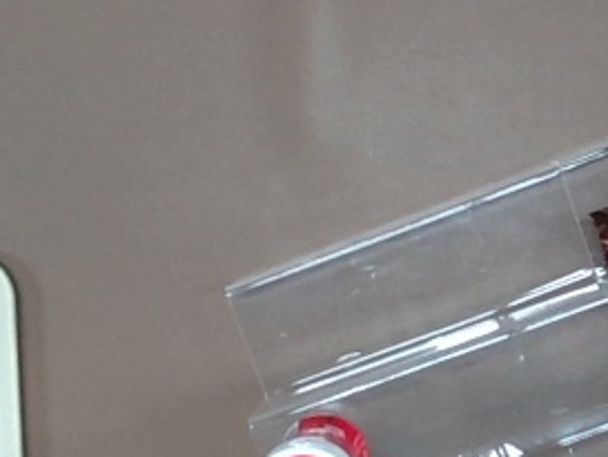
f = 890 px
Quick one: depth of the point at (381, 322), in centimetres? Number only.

57.5

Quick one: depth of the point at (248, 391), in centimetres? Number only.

59.1

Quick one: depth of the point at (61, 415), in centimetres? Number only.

61.2

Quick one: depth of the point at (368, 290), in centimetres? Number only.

57.5

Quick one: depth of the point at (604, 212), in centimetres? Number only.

48.5

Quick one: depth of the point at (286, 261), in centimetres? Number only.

58.5

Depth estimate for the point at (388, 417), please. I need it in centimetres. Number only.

57.4

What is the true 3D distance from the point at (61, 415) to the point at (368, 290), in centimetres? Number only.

22.6

